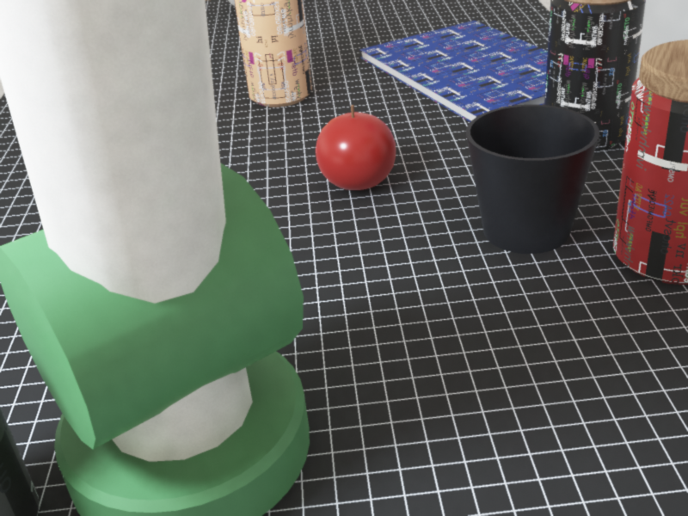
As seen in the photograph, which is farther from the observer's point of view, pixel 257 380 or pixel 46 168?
pixel 257 380

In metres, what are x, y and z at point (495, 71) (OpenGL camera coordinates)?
(0.160, 0.196, -0.858)

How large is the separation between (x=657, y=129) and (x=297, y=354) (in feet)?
0.86

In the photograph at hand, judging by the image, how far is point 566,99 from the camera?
0.69m

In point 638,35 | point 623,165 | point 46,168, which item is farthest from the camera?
point 638,35

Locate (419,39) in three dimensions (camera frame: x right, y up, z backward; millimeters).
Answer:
(89, 259, -962)

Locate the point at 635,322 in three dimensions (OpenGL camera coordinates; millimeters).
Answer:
(184, -41, -515)

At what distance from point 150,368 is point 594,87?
0.48 metres

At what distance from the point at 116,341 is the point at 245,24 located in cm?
54.1

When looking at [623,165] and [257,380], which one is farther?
[623,165]

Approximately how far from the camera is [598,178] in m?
0.67

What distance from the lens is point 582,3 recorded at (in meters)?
0.65

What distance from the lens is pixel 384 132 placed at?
66.0 cm

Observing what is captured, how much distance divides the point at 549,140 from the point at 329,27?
52.7cm

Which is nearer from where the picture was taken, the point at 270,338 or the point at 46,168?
the point at 46,168

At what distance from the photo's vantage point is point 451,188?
678mm

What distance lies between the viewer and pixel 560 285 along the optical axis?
55.5 centimetres

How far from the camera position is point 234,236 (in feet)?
1.20

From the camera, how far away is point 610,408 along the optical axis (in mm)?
456

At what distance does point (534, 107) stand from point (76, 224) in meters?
0.39

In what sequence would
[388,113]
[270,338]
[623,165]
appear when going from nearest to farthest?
1. [270,338]
2. [623,165]
3. [388,113]

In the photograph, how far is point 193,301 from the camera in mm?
352

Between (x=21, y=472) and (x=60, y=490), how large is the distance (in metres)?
0.04
